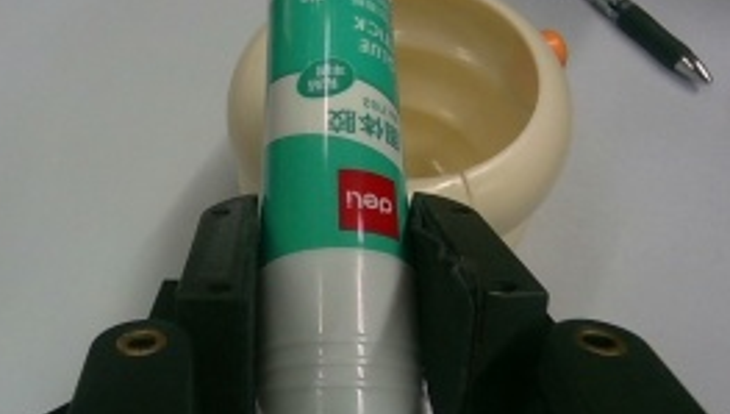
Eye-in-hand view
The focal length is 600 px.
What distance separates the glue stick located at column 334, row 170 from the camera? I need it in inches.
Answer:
approx. 3.9 inches
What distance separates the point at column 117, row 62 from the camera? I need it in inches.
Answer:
approx. 12.0 inches
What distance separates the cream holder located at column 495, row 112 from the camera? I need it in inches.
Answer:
approx. 8.5 inches
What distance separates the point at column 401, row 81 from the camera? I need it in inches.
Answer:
approx. 9.4 inches
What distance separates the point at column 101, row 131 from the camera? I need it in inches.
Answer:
approx. 11.1 inches
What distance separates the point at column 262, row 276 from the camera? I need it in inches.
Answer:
approx. 3.7 inches
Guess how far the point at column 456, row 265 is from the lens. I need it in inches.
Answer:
approx. 3.3 inches
